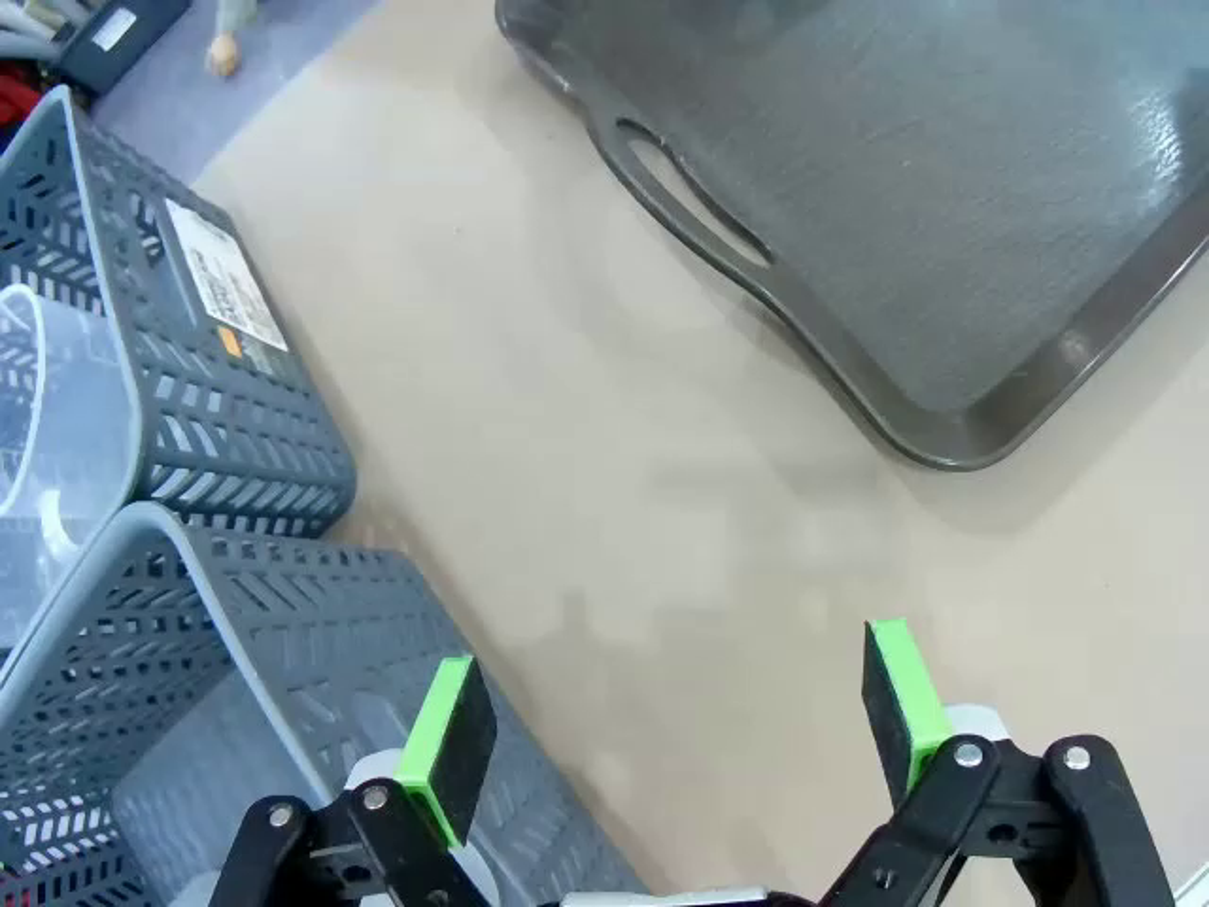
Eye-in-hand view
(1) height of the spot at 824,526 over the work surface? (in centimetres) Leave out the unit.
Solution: 0.0
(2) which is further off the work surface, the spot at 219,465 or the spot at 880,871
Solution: spot at 880,871
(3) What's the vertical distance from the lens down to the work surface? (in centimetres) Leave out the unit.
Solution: 24.8
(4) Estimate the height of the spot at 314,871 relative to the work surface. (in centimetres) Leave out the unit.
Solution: 17.0
